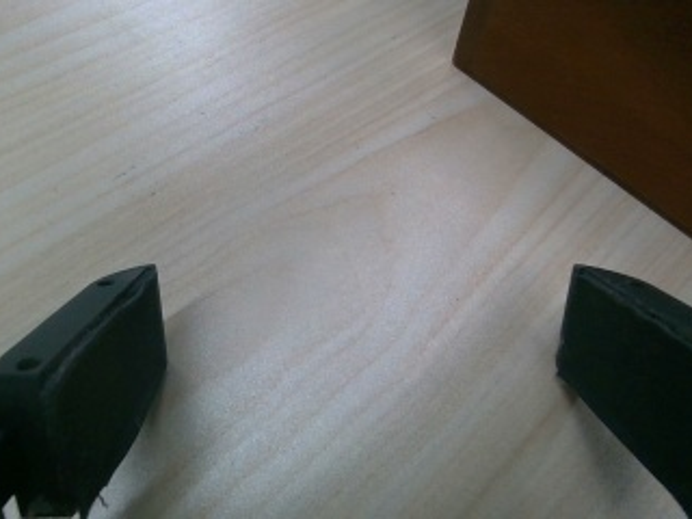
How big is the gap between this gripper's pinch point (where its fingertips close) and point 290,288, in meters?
0.02

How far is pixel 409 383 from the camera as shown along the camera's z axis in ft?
0.36

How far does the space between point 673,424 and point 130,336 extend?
84 mm

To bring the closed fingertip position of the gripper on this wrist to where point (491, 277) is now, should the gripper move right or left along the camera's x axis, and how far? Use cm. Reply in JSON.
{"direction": "right", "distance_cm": 3.6}

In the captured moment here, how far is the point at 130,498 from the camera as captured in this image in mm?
91

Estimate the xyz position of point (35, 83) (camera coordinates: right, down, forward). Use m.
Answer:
(-0.096, -0.054, 0.137)

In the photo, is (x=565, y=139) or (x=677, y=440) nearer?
(x=677, y=440)

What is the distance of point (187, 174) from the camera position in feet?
0.42

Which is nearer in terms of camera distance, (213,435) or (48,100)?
(213,435)

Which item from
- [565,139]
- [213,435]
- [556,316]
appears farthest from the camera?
[565,139]

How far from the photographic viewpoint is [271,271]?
0.12m

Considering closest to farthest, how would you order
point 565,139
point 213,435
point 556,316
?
point 213,435 → point 556,316 → point 565,139

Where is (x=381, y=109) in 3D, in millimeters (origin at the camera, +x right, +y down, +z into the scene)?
(11, -47, 147)

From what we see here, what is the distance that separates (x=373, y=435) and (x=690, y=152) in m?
0.11

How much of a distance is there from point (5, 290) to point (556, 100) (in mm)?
158

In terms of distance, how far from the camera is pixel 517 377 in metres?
0.11

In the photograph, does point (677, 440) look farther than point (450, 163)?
No

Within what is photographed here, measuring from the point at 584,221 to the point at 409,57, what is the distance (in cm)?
7.6

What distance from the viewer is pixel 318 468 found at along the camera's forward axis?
101mm

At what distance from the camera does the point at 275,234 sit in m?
0.12

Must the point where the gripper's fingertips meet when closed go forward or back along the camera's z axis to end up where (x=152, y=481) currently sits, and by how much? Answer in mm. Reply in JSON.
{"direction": "back", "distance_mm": 18}

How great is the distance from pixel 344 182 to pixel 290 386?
58 mm

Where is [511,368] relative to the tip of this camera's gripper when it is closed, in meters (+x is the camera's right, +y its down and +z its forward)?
(0.038, 0.019, 0.001)

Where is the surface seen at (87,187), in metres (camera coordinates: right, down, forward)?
(-0.071, -0.020, 0.124)

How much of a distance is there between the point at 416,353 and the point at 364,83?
0.288ft

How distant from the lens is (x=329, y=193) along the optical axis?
0.431 ft

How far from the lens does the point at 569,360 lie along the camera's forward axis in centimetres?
9.7
